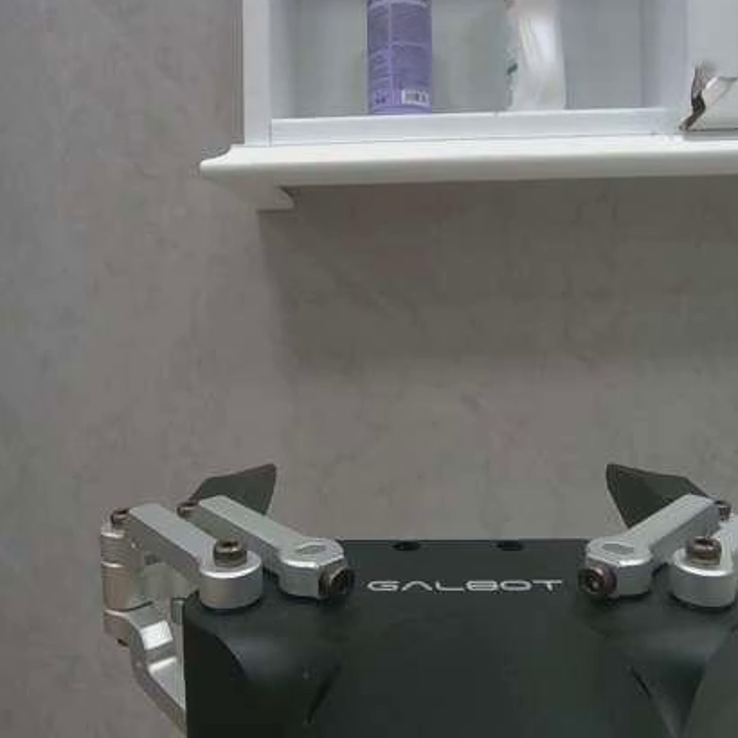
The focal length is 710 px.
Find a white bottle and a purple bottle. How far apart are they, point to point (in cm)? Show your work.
White bottle: at (537, 81), depth ≈ 46.7 cm
Purple bottle: at (400, 0), depth ≈ 46.5 cm
Offset across the image ≈ 10.5 cm
Depth offset = 46.7 - 46.5 = 0.2 cm
Distance = √(offset across the image² + depth offset²) = √(10.5² + 0.2²) = 10.5 cm
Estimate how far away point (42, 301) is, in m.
0.565
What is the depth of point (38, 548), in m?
0.564
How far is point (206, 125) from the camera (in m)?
0.558
